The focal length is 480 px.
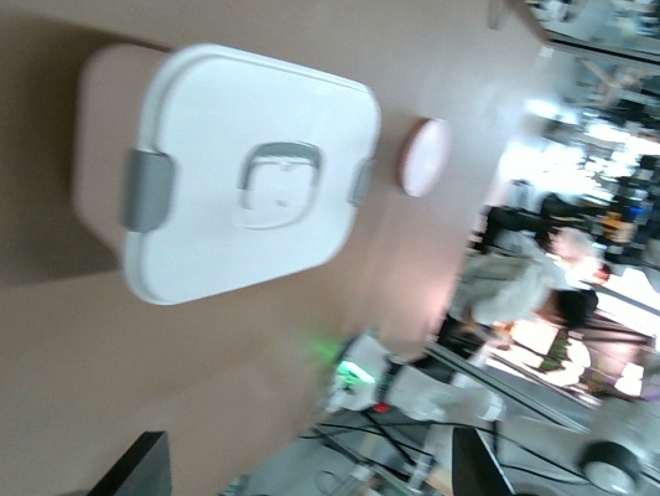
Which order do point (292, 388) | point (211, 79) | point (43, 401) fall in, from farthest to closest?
point (292, 388), point (43, 401), point (211, 79)

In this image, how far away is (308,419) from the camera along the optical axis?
121.8 cm

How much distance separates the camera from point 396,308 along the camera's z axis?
1.418 metres

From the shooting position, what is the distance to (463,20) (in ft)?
3.348

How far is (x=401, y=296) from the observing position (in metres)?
1.408

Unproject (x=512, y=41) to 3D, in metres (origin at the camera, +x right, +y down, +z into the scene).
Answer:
(0.497, -0.562, 1.296)

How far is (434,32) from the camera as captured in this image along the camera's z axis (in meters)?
0.942

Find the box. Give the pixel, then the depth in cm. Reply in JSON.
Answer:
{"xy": [248, 190], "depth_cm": 45.5}

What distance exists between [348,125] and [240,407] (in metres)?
0.615

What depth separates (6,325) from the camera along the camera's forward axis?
0.493m

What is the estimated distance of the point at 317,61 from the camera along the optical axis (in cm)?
70.6

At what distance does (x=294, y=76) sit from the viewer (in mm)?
445

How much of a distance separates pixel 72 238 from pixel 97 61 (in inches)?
7.29

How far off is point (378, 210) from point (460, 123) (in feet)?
1.218

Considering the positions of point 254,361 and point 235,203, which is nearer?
point 235,203

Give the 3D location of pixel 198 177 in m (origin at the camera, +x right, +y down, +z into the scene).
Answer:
(-0.107, -0.057, 0.397)

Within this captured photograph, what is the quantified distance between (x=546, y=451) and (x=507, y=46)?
1024 millimetres

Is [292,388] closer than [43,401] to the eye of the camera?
No
